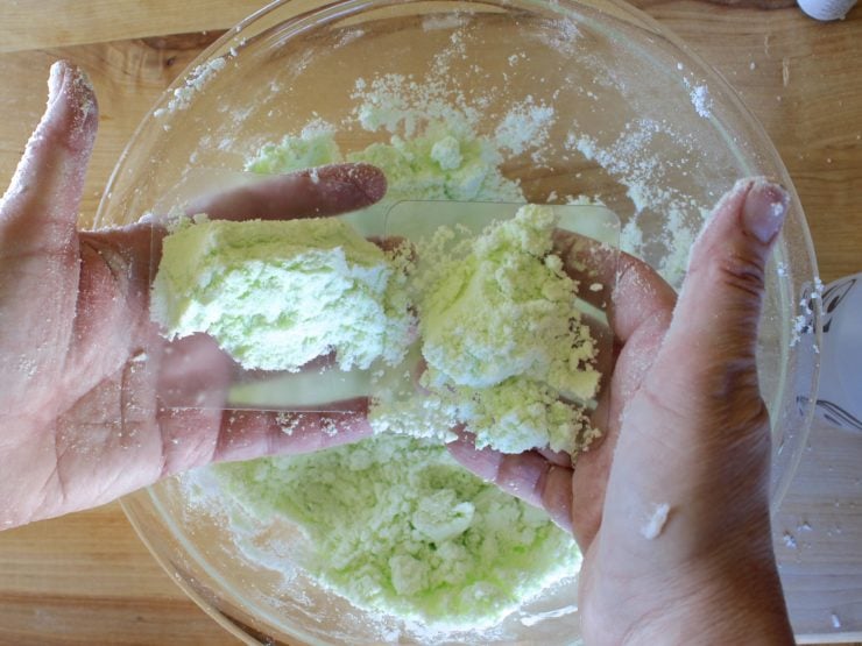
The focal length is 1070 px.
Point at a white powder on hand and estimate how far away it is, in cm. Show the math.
Pixel: (282, 292)
Opposite edges: (159, 271), (410, 316)
Size in pixels = √((410 − 159)² + (316 − 271)²) = 255 px
True size ≈ 7.7 cm
Distance from the camera = focal length × true size / size in pixels = 1070 × 7.7 / 255 = 32.3 cm
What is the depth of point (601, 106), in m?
0.375
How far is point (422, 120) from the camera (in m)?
0.385
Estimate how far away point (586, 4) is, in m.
0.362
